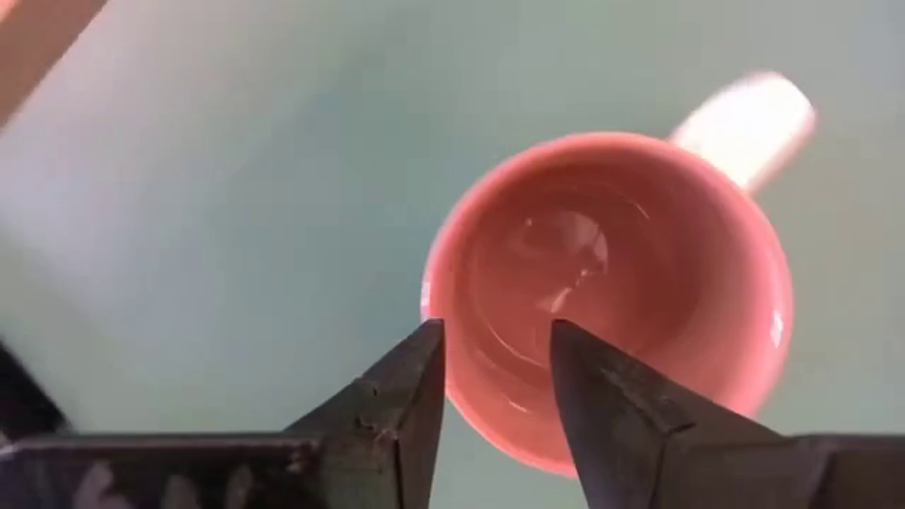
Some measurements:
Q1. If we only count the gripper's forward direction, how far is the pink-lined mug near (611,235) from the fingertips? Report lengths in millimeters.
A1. 77 millimeters

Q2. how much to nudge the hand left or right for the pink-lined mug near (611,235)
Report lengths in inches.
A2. Right 2.0 inches

